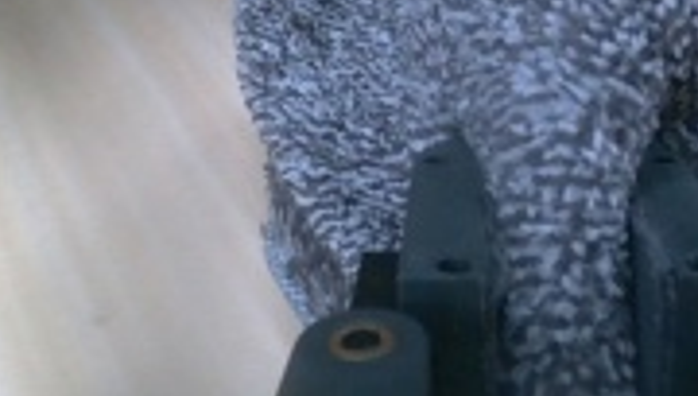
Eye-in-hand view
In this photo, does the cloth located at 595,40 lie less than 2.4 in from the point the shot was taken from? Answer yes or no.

no

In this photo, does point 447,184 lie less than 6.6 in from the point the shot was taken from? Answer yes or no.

yes

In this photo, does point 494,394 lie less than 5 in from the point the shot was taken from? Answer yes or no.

yes

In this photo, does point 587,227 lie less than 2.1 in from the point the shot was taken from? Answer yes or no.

no

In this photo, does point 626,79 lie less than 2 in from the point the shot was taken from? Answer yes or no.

no

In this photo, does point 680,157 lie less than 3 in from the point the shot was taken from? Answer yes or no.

no

